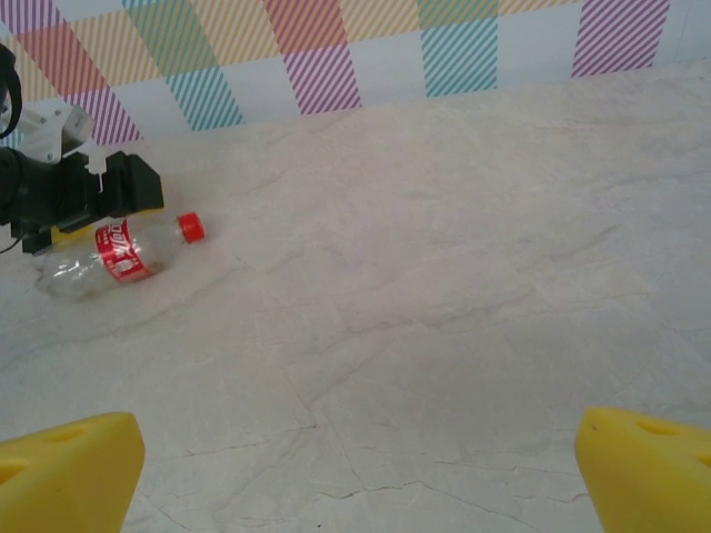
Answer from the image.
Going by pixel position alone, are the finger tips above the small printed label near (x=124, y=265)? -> No.
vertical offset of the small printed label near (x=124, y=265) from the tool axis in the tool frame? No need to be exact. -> Shift 11 cm down.
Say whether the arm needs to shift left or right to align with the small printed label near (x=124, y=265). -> Left, as far as I can tell.
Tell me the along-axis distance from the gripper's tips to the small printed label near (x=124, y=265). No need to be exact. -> About 31 cm.
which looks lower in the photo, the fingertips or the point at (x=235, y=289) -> The fingertips are lower in the photo.
